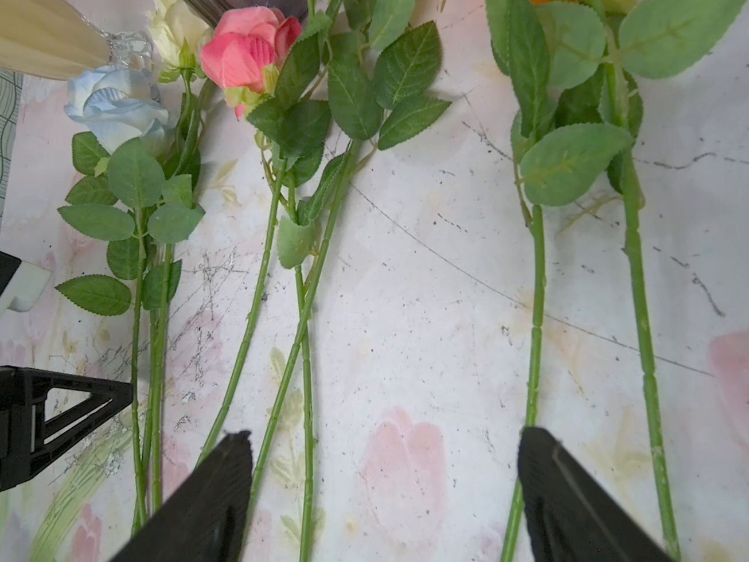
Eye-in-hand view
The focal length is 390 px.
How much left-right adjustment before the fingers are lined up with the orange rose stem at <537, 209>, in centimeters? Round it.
Close to 8 centimeters to the right.
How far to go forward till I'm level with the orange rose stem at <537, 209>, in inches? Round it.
It's 4 inches.
